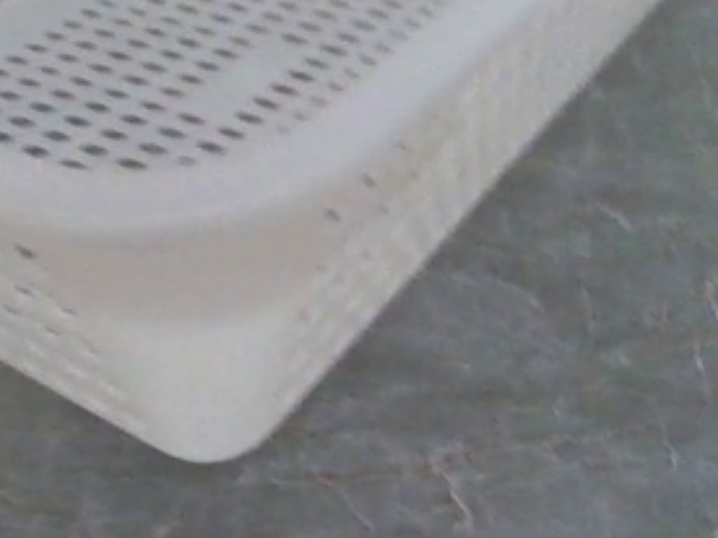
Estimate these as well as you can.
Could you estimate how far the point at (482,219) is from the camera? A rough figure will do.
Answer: roughly 29 cm
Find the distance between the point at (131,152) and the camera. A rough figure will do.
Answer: roughly 31 cm
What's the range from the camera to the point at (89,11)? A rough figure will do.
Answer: roughly 38 cm
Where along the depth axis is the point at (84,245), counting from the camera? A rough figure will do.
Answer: roughly 12 cm
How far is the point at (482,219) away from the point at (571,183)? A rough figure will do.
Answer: roughly 3 cm
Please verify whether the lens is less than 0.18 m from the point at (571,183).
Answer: no
